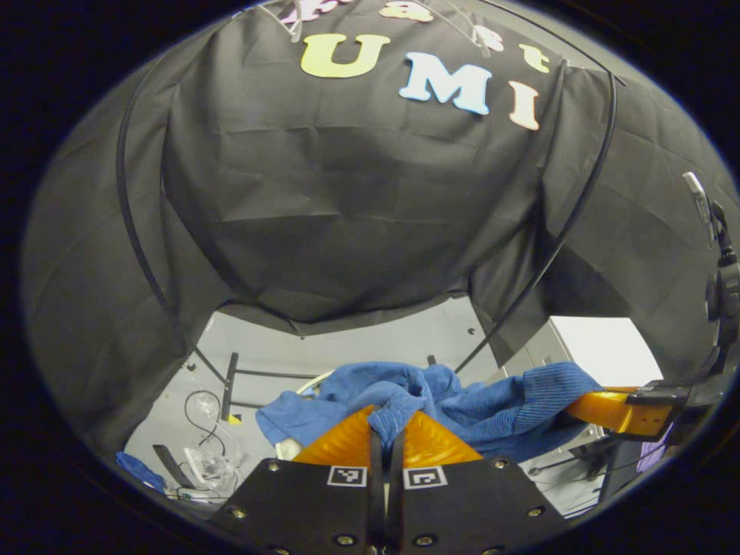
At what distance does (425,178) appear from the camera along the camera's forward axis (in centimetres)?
83.1

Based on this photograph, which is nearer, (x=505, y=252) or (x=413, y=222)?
(x=413, y=222)

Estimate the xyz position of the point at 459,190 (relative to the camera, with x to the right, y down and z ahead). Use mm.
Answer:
(352, -396, 882)

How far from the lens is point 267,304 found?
1.049 metres

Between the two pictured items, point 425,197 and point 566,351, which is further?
point 425,197

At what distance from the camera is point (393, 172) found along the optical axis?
0.801m

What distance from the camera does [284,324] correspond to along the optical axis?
104.8 cm

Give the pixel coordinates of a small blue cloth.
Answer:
(138, 469)

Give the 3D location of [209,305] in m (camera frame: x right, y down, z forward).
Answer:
(-0.746, 0.142, 0.958)

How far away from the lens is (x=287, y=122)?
24.53 inches

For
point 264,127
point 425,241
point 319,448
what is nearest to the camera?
point 319,448

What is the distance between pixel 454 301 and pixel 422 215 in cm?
71.4

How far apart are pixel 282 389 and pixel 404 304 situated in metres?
0.756

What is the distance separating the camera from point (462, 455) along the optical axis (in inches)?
2.94

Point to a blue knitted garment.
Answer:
[428,405]

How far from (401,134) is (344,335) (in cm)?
95.7

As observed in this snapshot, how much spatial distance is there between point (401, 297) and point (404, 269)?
7.60 inches

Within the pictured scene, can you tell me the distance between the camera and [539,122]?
26.96 inches

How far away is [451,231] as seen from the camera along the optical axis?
1.006m

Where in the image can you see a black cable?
(132, 232)
